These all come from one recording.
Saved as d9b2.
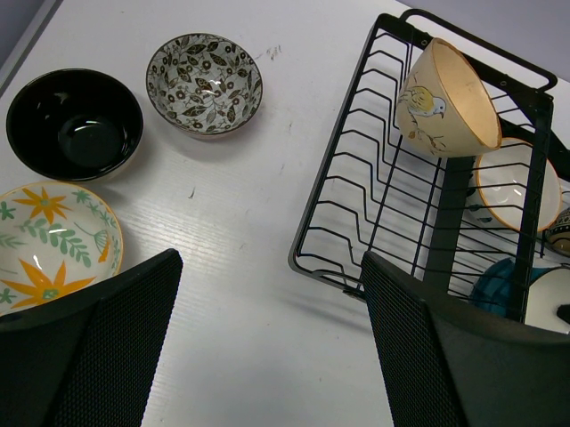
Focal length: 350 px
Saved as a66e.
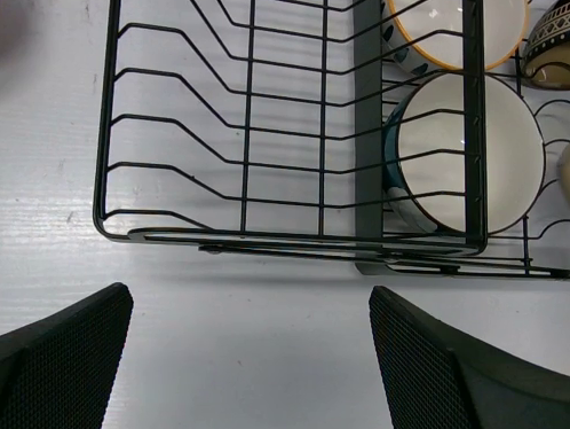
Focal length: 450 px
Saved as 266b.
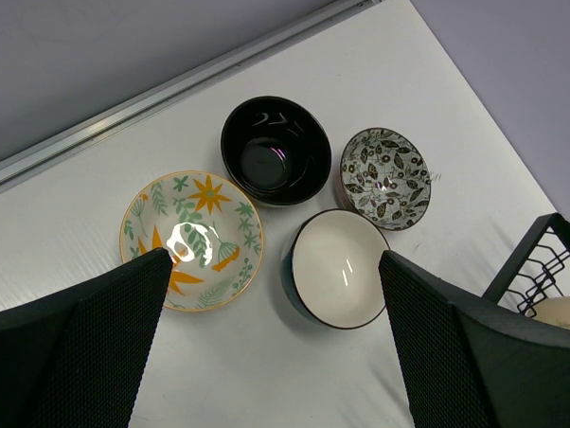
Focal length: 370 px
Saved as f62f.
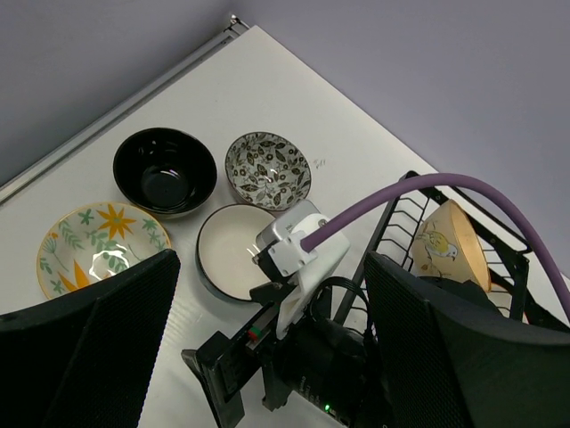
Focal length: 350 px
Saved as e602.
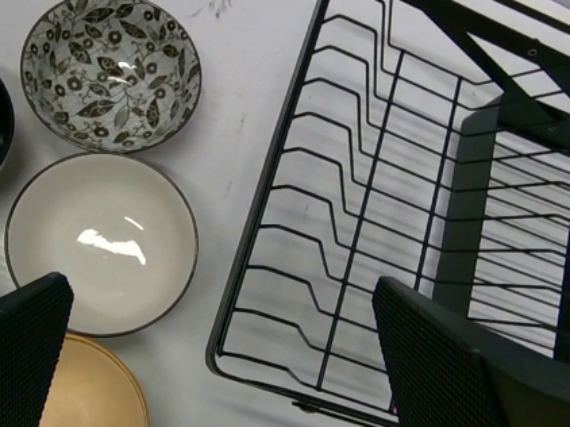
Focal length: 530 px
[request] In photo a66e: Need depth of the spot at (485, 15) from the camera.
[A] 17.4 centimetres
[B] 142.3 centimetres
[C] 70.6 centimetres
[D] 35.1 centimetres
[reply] [D]
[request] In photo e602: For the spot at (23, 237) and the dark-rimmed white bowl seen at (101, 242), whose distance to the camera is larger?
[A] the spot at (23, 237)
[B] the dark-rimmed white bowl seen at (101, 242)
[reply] [B]
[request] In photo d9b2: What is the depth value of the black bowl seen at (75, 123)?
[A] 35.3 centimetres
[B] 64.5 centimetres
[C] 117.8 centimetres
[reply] [A]
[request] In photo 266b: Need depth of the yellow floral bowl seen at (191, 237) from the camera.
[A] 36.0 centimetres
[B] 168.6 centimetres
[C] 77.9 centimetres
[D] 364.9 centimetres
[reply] [A]
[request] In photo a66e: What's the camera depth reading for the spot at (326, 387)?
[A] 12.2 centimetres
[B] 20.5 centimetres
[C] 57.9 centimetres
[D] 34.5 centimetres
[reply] [D]
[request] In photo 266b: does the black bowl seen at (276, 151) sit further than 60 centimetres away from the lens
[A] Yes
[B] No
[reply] [B]
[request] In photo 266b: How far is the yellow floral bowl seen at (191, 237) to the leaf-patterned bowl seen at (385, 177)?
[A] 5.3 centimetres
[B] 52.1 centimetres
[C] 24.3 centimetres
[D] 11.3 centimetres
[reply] [C]
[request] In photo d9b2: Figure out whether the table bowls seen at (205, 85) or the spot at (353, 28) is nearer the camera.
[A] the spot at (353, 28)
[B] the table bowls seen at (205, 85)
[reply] [B]
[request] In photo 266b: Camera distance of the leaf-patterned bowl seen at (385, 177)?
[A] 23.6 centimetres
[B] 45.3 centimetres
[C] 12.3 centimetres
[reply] [B]
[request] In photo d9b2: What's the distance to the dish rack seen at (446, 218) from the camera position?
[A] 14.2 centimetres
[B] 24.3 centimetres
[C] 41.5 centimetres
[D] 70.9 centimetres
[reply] [C]
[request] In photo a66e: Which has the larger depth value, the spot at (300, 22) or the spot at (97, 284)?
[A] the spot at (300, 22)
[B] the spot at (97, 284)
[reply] [A]
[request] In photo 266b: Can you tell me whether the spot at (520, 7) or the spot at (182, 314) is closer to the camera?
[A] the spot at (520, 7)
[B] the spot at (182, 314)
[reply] [B]
